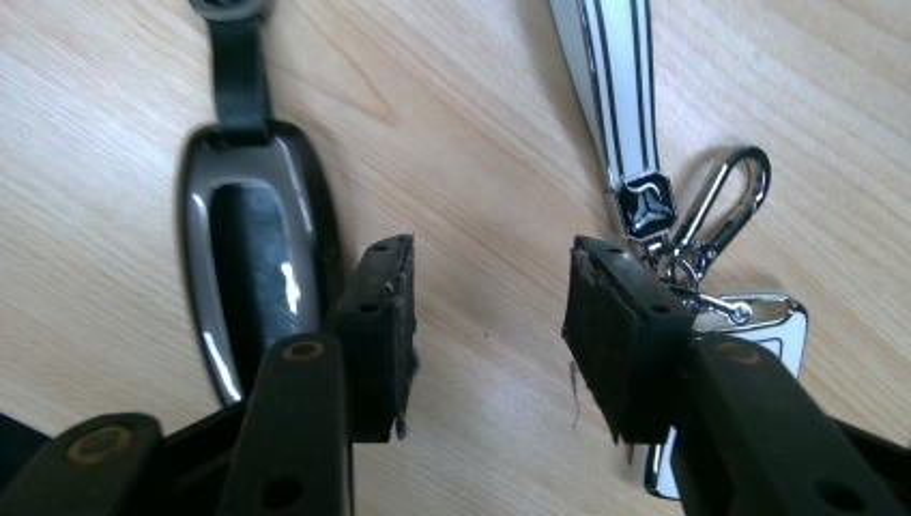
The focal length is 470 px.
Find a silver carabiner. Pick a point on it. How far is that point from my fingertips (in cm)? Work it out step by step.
Where the fingertips would meet: pixel (491, 285), depth ~ 11.2 cm
Silver carabiner: pixel (695, 252), depth ~ 13.1 cm
Ahead = object depth - fingertip depth = 13.1 - 11.2 = 1.9 cm
Right of the fingertips ~ 5.9 cm
Down from the fingertips ~ -0.8 cm
Straight-line distance = sqrt(ahead**2 + right**2 + down**2) = sqrt(1.9**2 + 5.9**2 + (-0.8)**2) = 6.2 cm
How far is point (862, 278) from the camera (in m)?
0.146
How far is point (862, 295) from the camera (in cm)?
14.7
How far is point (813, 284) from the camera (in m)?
0.145
